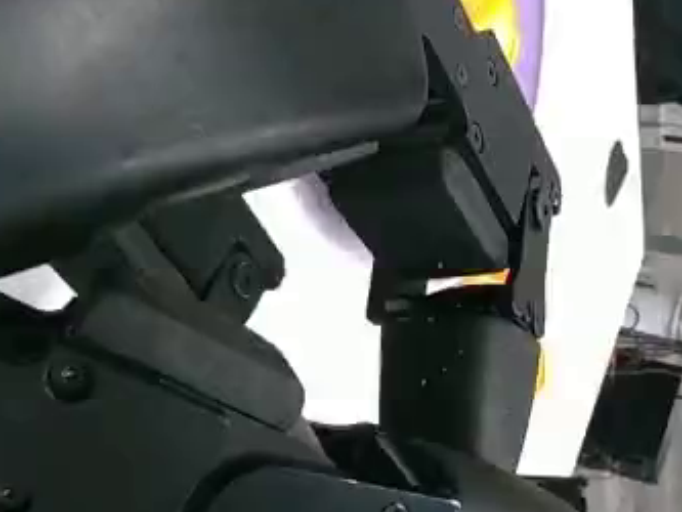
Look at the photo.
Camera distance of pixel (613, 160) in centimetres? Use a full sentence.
Seen from the camera, pixel (613, 160) lies at a depth of 67.2 centimeters.
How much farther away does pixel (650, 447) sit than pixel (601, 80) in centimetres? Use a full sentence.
Seen from the camera, pixel (650, 447) lies further off than pixel (601, 80) by about 179.7 centimeters.
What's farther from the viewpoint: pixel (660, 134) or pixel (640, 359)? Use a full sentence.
Between pixel (660, 134) and pixel (640, 359), the more distant from the lens is pixel (640, 359).
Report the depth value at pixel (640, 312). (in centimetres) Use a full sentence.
Pixel (640, 312) sits 230.7 centimeters from the camera.
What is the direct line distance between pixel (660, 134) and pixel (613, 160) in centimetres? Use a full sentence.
The vector from pixel (660, 134) to pixel (613, 160) has a length of 43.0 centimeters.
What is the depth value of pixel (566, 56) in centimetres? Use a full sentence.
Pixel (566, 56) sits 52.8 centimeters from the camera.
